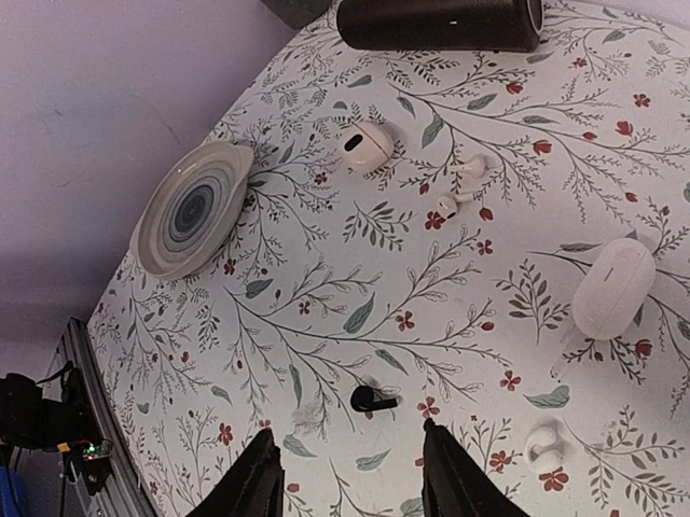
**Does the claw lie to the left of the charging case at x=611, y=293 here? Yes or no?**
yes

**To end up at the charging case at x=611, y=293, should the black cylinder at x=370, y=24 be nudged left or right?**
right

**which direction in depth does the black cylinder travel to get to the charging case at x=611, y=293: farther from the camera or closer to it?**
closer

**Which vertical direction in the frame gets the charging case at x=611, y=293 over to the black cylinder?**
up

